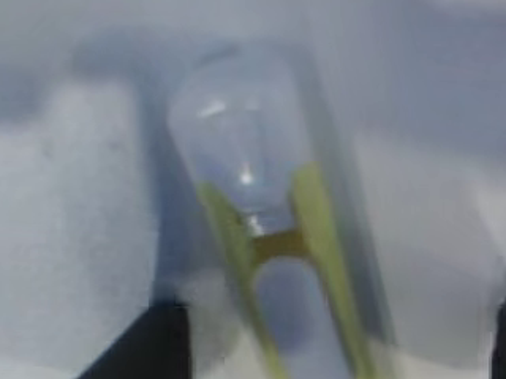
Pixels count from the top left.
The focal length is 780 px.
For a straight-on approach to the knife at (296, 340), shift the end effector 1 centimeter left and 1 centimeter up.
